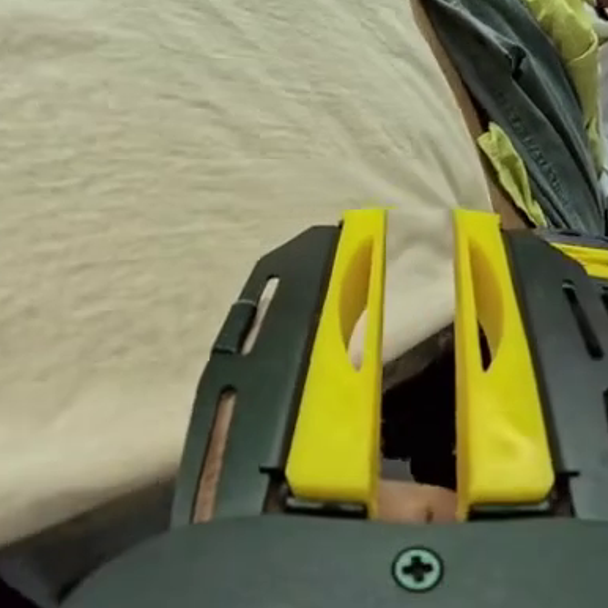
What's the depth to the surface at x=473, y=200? ~38.9 cm
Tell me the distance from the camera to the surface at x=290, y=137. ~27.8 cm
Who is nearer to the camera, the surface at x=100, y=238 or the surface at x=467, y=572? the surface at x=467, y=572
